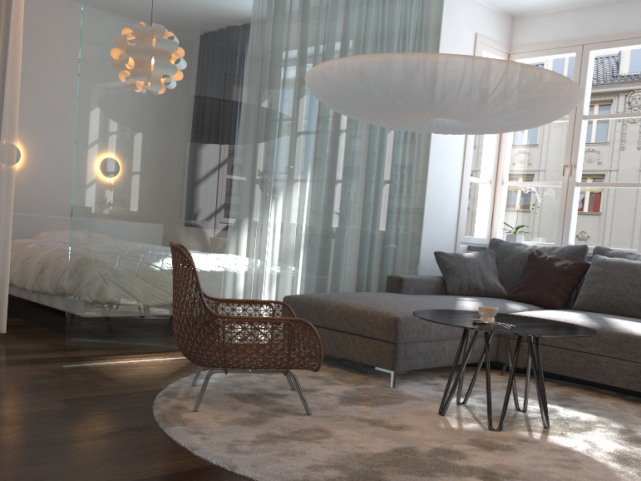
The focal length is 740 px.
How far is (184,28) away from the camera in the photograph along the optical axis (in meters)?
4.26

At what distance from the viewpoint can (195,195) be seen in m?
4.37

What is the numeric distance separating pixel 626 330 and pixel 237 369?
225cm

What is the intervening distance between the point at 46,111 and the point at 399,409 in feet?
16.7

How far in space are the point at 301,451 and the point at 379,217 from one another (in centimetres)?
300

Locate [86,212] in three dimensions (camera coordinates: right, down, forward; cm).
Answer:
(-123, -14, 392)

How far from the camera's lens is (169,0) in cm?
419

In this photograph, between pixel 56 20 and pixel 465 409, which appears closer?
pixel 465 409

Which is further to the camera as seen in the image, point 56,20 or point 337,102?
point 56,20

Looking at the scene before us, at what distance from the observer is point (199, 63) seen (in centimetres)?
434

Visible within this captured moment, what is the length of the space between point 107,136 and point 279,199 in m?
1.23

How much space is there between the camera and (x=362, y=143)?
209 inches

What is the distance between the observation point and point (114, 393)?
3.38m

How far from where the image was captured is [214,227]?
14.7ft

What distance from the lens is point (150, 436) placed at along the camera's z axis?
274 cm

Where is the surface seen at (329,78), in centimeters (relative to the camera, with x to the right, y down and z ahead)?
(5, -79, 368)

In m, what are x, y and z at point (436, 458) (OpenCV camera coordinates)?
(0.44, 0.82, 2.70)

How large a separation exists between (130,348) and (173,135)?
4.02ft

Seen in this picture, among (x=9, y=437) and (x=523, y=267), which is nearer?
(x=9, y=437)

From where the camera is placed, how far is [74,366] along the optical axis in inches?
154

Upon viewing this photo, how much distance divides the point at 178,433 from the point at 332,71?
1865 mm

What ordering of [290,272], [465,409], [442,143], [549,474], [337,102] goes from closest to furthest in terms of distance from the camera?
[549,474]
[465,409]
[337,102]
[290,272]
[442,143]

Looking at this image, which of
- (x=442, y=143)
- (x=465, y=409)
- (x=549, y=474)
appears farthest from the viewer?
(x=442, y=143)
